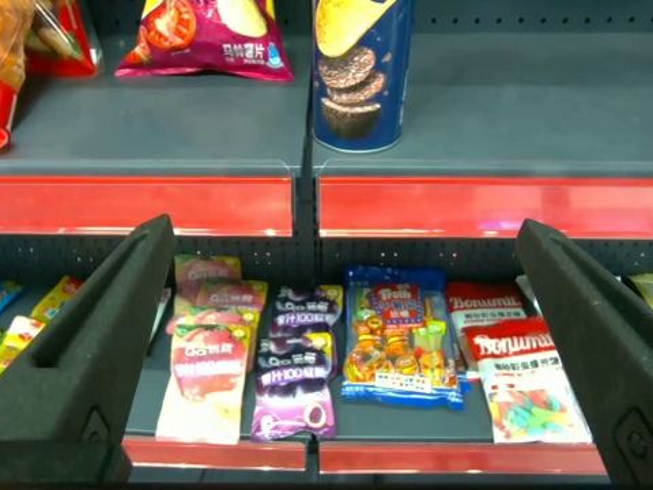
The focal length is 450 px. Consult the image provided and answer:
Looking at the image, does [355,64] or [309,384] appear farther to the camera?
[309,384]

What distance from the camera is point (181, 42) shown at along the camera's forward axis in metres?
0.402

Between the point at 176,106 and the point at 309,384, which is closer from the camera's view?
the point at 176,106

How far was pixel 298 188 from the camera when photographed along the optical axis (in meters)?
0.308

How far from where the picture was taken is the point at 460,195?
0.299 meters

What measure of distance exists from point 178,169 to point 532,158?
0.245 metres

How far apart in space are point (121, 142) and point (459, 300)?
550mm

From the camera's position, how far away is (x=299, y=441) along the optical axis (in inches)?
22.46

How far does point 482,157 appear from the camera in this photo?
1.034 ft

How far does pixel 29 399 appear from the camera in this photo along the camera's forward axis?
0.227ft

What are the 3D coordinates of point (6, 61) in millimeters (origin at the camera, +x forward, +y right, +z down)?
(362, -264, -151)

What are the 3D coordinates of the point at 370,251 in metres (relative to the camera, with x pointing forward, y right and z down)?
(0.744, 0.075, 0.011)

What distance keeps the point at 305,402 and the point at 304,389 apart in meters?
0.017

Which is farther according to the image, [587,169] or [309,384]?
[309,384]

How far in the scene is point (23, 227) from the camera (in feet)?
1.035

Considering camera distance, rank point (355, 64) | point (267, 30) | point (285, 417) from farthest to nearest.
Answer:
point (285, 417) → point (267, 30) → point (355, 64)

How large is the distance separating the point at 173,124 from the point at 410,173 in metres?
0.193

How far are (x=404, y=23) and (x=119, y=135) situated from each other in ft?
0.739

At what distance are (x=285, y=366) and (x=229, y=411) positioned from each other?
0.316ft

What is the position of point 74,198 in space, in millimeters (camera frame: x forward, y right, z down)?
(307, -176, -33)

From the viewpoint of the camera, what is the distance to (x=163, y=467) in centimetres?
59.7

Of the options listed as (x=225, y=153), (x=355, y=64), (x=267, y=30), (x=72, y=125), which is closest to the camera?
(x=355, y=64)

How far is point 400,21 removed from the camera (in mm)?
269
